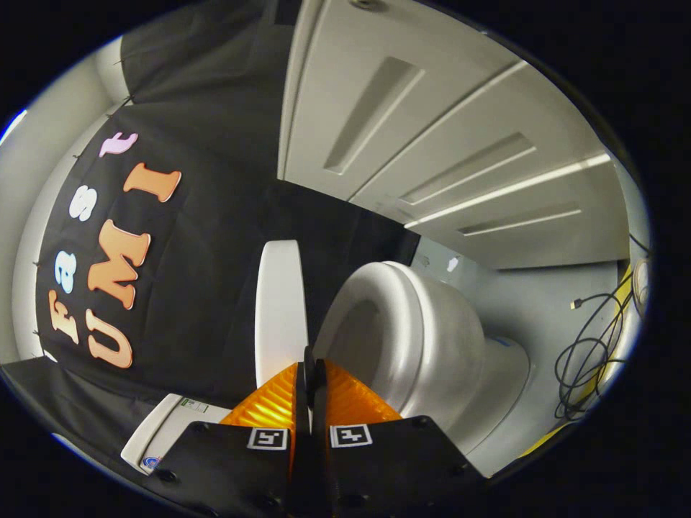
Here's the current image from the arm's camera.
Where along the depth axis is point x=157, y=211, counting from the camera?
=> Roughly 86.5 centimeters.
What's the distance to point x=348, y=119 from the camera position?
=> Roughly 23.0 centimeters.
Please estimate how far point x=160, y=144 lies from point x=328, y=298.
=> Roughly 136.2 centimeters.
